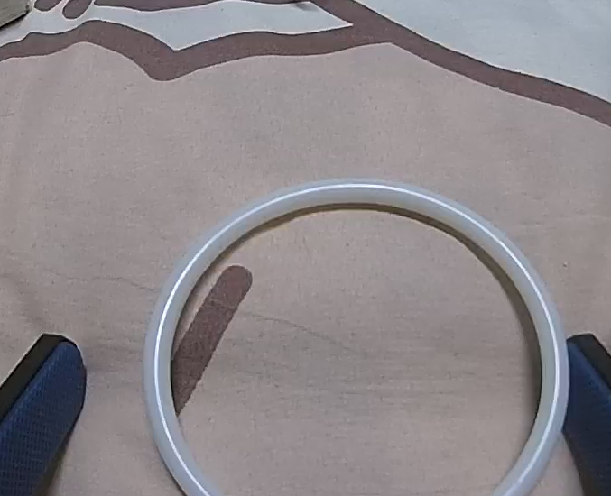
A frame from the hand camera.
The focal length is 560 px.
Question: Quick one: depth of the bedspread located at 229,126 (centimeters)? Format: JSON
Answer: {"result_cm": 13.8}

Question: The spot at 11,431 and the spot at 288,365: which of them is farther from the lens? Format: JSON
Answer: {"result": "spot at 288,365"}

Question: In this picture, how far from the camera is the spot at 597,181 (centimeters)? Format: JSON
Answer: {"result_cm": 13.1}

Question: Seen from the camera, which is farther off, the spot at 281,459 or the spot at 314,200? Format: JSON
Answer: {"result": "spot at 314,200"}

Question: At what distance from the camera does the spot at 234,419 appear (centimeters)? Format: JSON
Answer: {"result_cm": 9.9}

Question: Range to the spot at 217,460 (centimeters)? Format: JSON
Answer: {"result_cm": 9.5}

